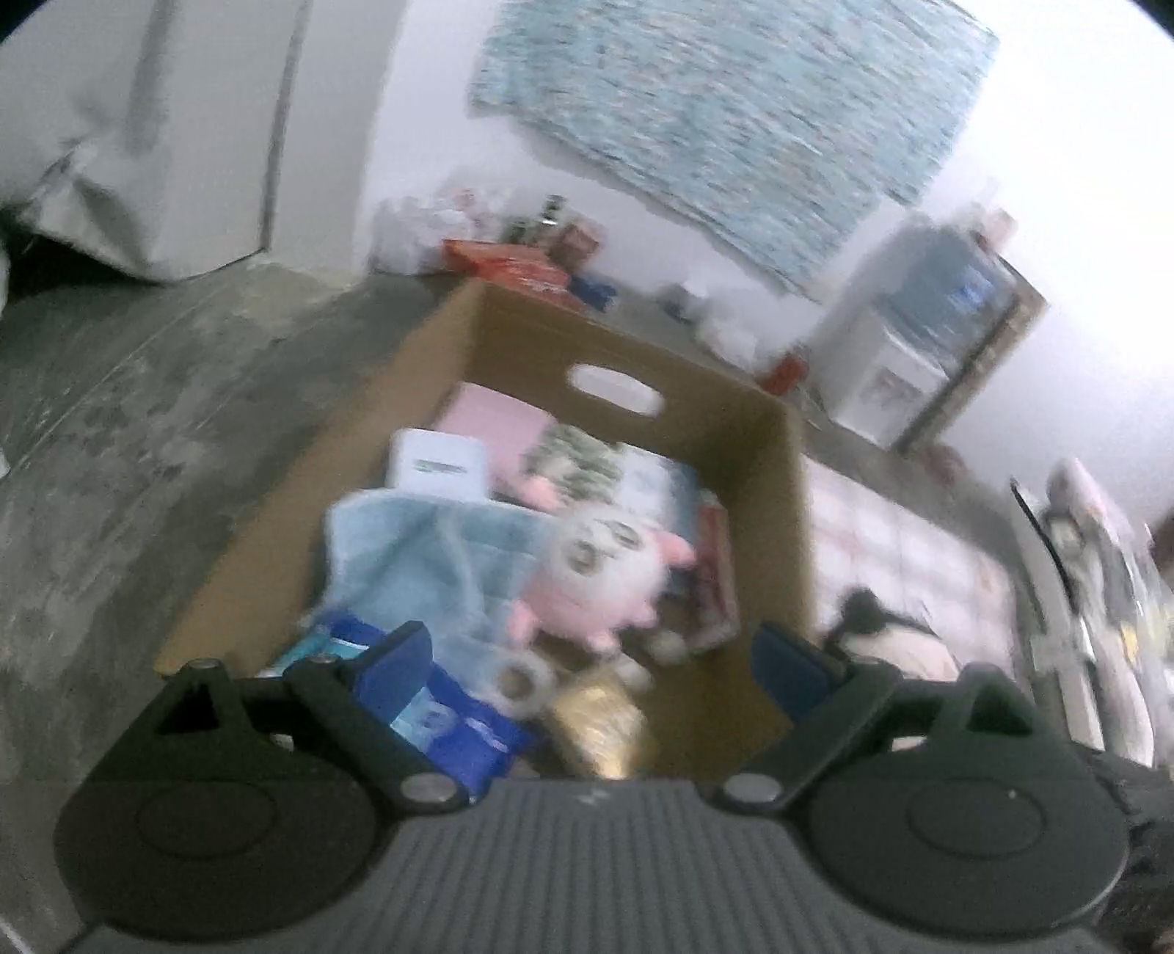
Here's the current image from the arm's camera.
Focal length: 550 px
[request] Sliding a ruler held flat across the picture from its bottom edge upward, which of the blue-and-white packet at (447, 715) or the handle cutout at (616, 389) does the ruler reach first?
[reply] the blue-and-white packet
[request] Which half, bottom or top, does the cardboard box at (789, 528) occupy after the frame is given a three-quarter turn clockwise?
[reply] top
[request] If the blue hanging at (734, 117) were picked up and set down right beside the blue-and-white packet at (447, 715), would it have moved mostly toward the camera or away from the camera?
[reply] toward the camera
